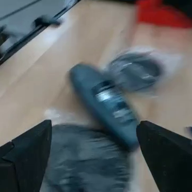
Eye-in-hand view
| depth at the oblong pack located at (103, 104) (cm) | 17.1 |
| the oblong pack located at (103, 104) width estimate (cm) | 3.7 |
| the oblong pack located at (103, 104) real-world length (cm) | 11.0 |
